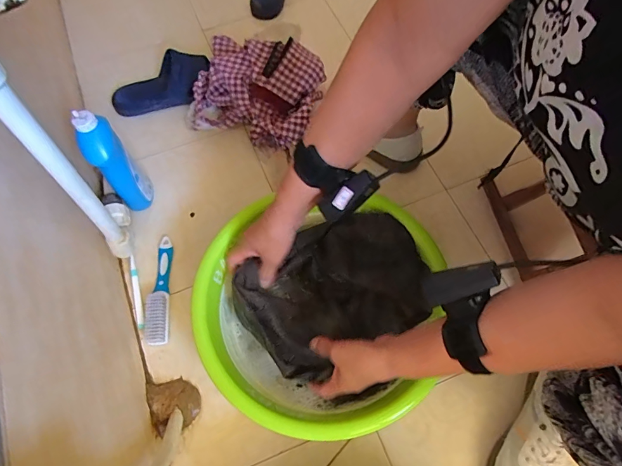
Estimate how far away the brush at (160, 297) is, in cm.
62.0
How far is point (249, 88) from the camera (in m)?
0.642
